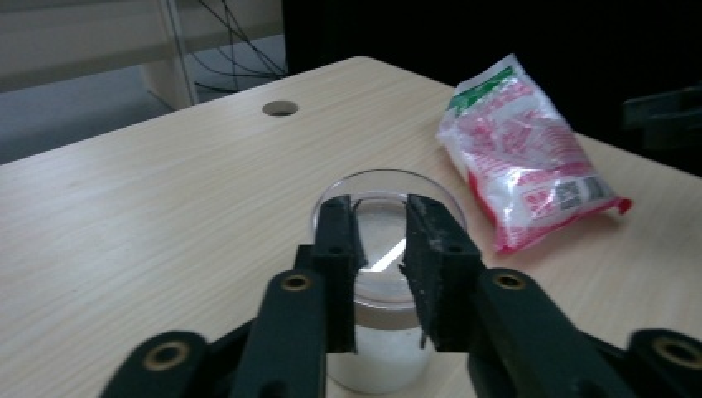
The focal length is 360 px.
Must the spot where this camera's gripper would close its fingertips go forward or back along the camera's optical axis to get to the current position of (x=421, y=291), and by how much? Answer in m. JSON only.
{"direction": "back", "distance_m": 0.022}

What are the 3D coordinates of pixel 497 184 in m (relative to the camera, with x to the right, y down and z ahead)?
(0.128, -0.013, 0.313)

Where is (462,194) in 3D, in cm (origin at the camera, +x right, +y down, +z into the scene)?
(11.3, -0.4, 36.5)

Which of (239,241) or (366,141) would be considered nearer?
(239,241)

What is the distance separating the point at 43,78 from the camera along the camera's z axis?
124.3cm

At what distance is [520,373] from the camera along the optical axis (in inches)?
2.05

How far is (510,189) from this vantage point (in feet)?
1.001

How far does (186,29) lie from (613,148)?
1584mm

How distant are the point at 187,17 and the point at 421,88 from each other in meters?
1.315

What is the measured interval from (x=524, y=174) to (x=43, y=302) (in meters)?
0.381

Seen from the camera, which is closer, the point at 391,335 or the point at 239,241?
the point at 391,335

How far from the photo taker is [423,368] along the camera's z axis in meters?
0.221

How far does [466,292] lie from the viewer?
7.8 centimetres

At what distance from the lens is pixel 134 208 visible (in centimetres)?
32.8

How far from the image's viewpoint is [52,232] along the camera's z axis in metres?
0.301

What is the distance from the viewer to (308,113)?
0.484 metres

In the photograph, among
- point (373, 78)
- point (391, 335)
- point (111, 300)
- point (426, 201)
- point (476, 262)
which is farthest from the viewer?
point (373, 78)

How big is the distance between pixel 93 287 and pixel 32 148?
1.518 meters

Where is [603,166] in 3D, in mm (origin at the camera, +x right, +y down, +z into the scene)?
(297, -38, 419)

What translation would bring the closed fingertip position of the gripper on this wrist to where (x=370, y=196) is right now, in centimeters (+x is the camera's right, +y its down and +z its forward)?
(0.0, -0.9, 7.5)

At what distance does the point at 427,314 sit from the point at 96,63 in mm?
1659

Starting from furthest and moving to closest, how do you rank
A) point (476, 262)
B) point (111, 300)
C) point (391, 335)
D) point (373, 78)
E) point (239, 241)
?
1. point (373, 78)
2. point (239, 241)
3. point (111, 300)
4. point (391, 335)
5. point (476, 262)

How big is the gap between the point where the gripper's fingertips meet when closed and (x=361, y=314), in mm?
62

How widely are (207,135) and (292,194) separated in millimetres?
156

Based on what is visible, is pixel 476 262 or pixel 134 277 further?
pixel 134 277

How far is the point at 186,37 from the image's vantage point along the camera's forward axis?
149.7 centimetres

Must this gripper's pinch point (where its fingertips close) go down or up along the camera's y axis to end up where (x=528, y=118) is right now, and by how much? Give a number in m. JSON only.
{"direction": "up", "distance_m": 0.091}
